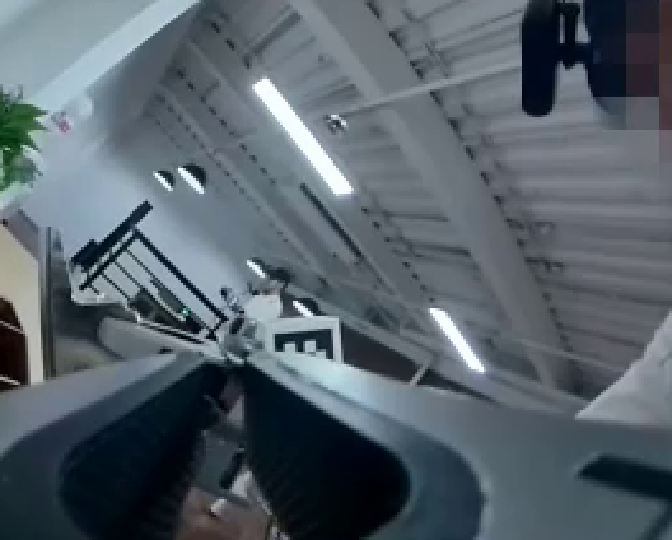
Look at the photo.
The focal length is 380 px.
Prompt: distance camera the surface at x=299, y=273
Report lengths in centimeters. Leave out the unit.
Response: 466.8

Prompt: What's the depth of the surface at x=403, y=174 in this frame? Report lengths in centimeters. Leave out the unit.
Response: 338.5

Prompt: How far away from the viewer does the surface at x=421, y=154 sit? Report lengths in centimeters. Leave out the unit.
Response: 249.8

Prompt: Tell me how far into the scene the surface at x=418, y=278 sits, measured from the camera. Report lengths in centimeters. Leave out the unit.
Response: 492.4

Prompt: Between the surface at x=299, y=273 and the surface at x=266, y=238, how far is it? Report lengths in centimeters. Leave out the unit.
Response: 58.2

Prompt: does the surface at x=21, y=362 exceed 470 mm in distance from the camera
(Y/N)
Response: N

